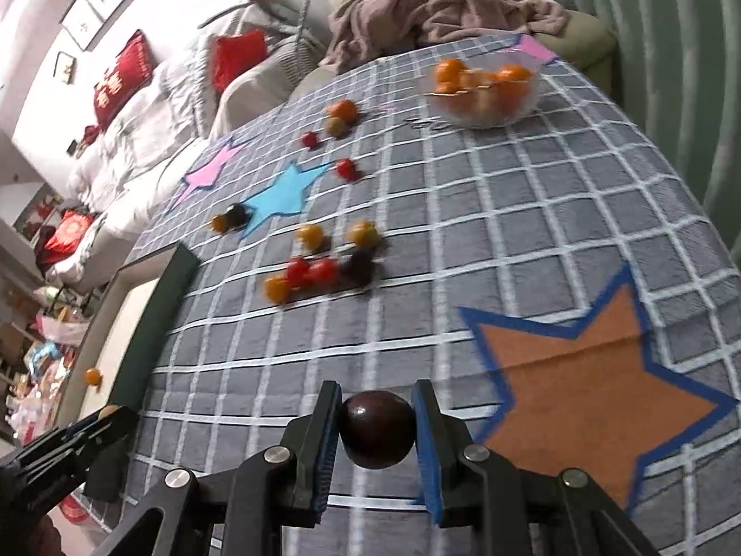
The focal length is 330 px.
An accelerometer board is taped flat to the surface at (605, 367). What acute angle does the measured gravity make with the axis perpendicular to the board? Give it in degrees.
1
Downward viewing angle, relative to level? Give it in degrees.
45
